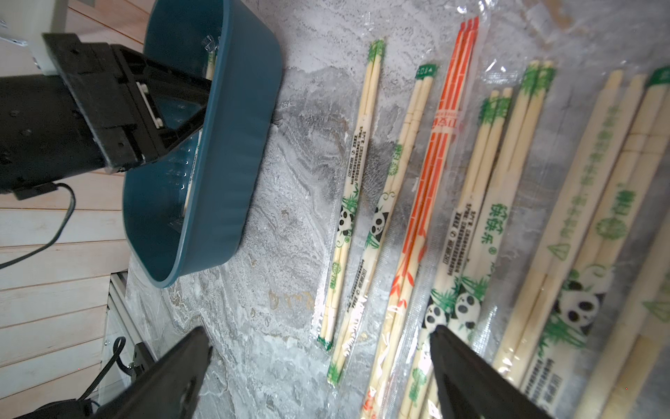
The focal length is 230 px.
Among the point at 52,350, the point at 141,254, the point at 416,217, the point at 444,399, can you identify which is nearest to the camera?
the point at 444,399

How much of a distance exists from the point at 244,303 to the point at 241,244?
0.183 feet

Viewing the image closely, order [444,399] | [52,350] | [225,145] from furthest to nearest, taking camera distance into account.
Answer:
[52,350] → [225,145] → [444,399]

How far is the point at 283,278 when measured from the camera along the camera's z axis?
0.669ft

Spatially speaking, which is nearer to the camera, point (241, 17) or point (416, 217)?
point (416, 217)

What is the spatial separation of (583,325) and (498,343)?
3.3 cm

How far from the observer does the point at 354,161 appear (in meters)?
0.16

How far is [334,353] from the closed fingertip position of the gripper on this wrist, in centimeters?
8.9

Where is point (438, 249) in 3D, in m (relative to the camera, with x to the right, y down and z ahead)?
(0.066, 0.023, 0.134)

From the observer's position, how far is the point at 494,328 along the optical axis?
0.12m

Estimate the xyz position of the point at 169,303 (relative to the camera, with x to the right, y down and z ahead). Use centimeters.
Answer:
(-22.0, 13.1, 33.8)

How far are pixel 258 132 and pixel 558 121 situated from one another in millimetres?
189

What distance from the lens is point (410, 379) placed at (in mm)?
138

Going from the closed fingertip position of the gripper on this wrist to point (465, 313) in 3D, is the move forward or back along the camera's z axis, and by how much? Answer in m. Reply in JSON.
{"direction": "forward", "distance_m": 0.025}

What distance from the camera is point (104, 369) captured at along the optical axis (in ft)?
1.07

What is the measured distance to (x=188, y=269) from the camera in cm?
19.7

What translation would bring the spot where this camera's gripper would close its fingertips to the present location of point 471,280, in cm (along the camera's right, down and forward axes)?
(7.5, -1.6, 2.4)

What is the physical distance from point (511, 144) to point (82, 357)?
82.1cm

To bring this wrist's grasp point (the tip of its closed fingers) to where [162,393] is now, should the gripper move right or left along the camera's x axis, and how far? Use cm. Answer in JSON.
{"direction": "left", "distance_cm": 4.3}

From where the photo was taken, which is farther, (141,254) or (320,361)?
(141,254)

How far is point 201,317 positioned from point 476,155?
0.32 m

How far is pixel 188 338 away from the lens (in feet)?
0.26

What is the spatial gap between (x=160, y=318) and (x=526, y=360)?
0.43 metres

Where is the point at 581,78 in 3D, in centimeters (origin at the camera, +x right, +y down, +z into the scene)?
(11.3, -5.2, 10.1)

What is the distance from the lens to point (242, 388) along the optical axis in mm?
235

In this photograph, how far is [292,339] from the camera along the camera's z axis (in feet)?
0.65

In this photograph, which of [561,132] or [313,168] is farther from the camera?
[313,168]
